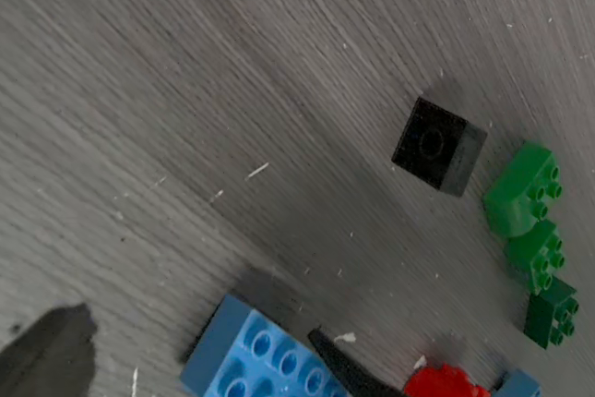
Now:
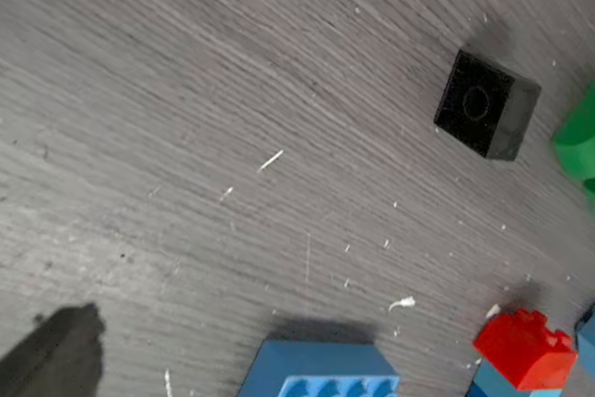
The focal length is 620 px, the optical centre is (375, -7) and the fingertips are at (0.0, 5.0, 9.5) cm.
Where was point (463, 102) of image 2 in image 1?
[420, 142]
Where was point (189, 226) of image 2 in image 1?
[181, 221]
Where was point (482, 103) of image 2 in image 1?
[437, 144]
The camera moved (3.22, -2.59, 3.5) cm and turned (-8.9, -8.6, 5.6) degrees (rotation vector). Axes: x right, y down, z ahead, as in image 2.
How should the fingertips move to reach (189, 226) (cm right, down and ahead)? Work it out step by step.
Match in image 1: (181, 221)
Lens distortion: small
Corrected for the turn = (181, 221) rotated by (8.9, 8.6, -5.6) degrees = (302, 123)
Parallax in x = 302 - 189 = 113 px
Pixels from centre = 302 - 375 = -73 px
Depth = (focal length * move right - pixels from centre * move ahead) / parallax = (620 * 3.22 - (-73) * 3.5) / 113 = (1996.4 - (-255.5)) / 113 = 2251.9 / 113 = 19.9 cm
Right of the camera ~ -6.0 cm
Down from the camera ~ 7.1 cm
Offset = (right, down, depth) - fingertips = (-6.0, 7.1, 19.9) - (0.0, 5.0, 9.5) = (-6.0, 2.1, 10.4) cm
Is that point where the fingertips would close? no
